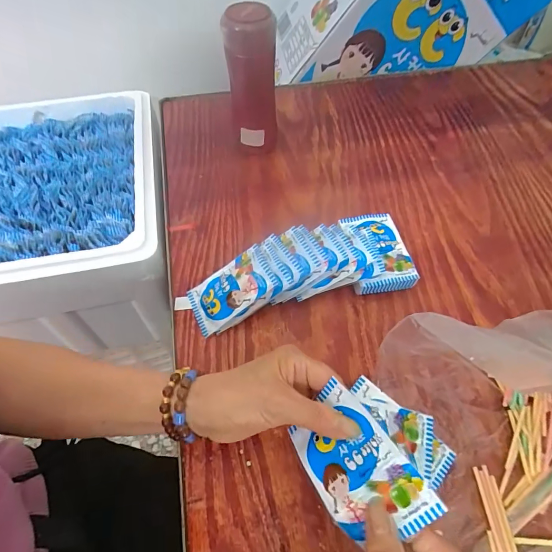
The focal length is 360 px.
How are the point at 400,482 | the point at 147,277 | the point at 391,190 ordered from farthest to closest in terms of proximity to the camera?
1. the point at 391,190
2. the point at 147,277
3. the point at 400,482

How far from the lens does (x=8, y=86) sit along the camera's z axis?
75.9 centimetres

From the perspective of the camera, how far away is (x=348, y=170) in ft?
1.818

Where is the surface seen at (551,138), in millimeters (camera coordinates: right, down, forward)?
(467, -234, 603)

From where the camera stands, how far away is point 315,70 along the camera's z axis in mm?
684

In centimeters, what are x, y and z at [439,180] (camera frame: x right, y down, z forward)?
(24.8, -14.4, 53.8)

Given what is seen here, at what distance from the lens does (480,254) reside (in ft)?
1.506

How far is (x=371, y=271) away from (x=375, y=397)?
138 mm

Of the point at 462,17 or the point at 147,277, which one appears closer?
the point at 147,277

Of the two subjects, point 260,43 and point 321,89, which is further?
point 321,89

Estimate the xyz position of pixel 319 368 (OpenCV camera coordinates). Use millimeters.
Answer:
(33, 71, 274)

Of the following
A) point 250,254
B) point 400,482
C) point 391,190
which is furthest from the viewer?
point 391,190

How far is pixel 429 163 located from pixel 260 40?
309 millimetres

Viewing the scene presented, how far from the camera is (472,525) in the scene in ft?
0.966

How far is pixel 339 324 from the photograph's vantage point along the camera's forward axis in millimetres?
400

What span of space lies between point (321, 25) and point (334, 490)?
733mm

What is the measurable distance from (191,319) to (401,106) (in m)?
0.533

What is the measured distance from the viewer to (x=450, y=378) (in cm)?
35.3

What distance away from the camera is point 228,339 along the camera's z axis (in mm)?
396

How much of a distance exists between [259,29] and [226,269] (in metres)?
0.288

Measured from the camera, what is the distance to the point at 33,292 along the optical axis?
441mm

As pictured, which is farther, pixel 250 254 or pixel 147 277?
pixel 147 277

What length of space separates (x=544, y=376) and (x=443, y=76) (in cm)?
68.1
